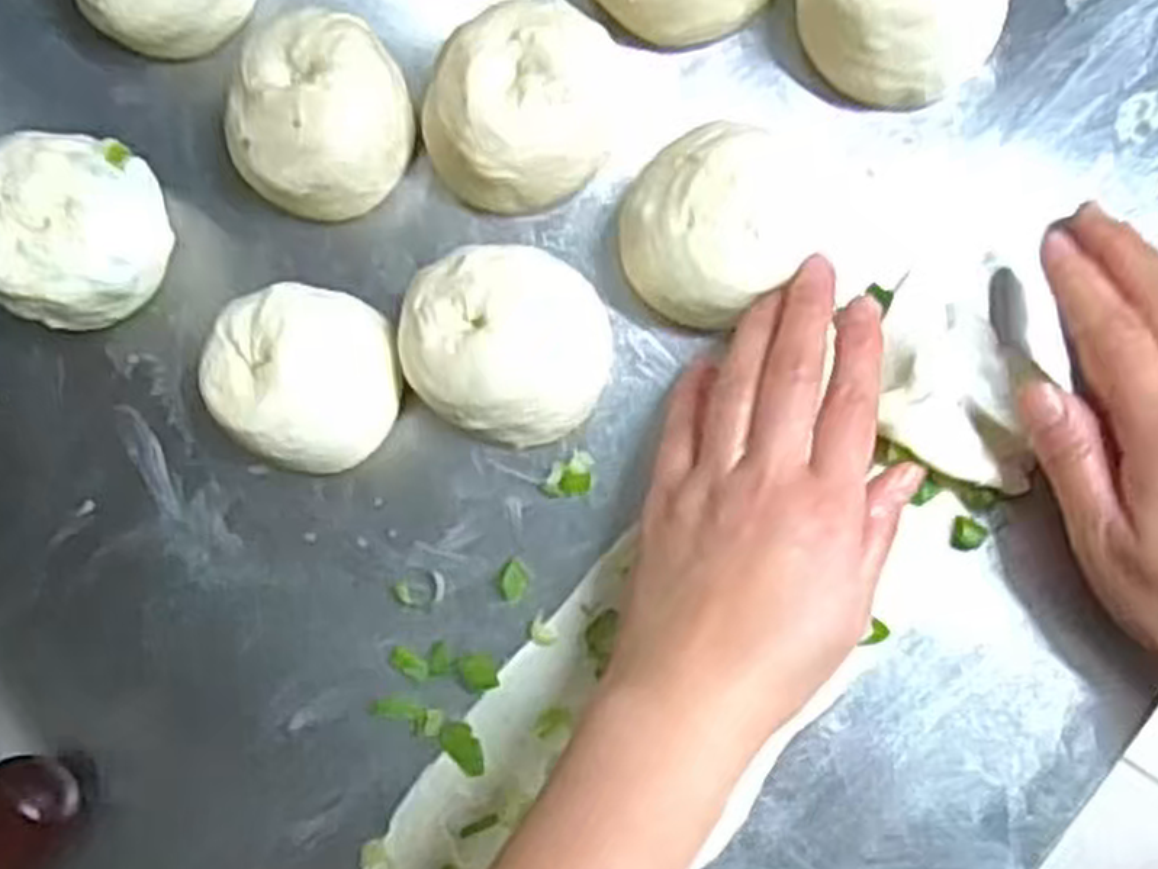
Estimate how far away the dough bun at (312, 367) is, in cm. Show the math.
Endpoints: (197, 381), (402, 381)
Physical size ≈ 7.9 cm
Size in the image = 402 − 197 = 205 px
Focal length ≈ 1150 px
Depth = focal length × physical size / size in the image = 1150 × 7.9 / 205 = 44.3 cm
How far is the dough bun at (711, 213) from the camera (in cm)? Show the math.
Endpoints: (616, 226), (828, 226)
Physical size ≈ 7.5 cm
Size in the image = 828 − 616 = 212 px
Depth = focal length × physical size / size in the image = 1150 × 7.5 / 212 = 40.7 cm
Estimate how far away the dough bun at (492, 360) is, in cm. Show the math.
Endpoints: (396, 347), (614, 347)
Physical size ≈ 8.2 cm
Size in the image = 614 − 396 = 218 px
Depth = focal length × physical size / size in the image = 1150 × 8.2 / 218 = 43.3 cm
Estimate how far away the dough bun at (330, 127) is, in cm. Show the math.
Endpoints: (318, 7), (320, 223)
Physical size ≈ 8.4 cm
Size in the image = √((320 − 318)² + (223 − 7)²) = 216 px
Depth = focal length × physical size / size in the image = 1150 × 8.4 / 216 = 44.7 cm
